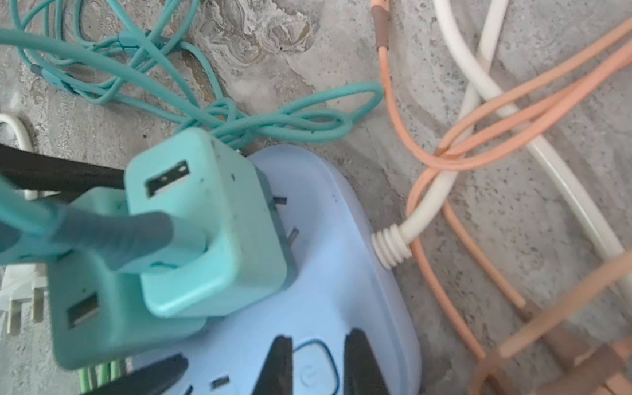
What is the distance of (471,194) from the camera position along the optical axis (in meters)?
0.142

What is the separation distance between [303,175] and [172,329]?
0.058 m

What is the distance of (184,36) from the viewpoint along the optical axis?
20.5 centimetres

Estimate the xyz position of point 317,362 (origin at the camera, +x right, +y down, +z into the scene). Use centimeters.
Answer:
(0.0, 4.5, 12.4)

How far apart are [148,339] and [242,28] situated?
0.145 meters

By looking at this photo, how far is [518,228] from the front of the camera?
5.33 inches

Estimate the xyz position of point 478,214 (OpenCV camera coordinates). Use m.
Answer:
(0.057, 0.005, 0.141)

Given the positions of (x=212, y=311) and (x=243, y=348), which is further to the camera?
(x=243, y=348)

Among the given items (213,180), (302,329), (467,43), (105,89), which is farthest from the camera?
(105,89)

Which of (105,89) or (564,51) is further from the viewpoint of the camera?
(105,89)

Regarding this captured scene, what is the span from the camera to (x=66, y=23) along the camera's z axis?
24.7 centimetres

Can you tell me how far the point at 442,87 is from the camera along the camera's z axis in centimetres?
15.0

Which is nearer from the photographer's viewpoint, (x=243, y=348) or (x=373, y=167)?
(x=243, y=348)

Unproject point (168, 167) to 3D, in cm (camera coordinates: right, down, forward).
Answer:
(-3.7, -0.8, 9.7)

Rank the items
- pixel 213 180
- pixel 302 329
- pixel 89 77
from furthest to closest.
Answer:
pixel 89 77, pixel 302 329, pixel 213 180

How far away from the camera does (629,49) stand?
0.106 m

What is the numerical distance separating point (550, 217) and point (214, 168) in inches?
4.34

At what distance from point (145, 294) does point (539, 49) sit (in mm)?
149

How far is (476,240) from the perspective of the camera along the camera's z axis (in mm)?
140

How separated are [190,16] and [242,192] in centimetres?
13.4

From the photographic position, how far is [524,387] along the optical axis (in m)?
0.131

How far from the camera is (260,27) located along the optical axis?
0.187 m

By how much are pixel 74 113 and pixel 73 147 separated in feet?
0.070
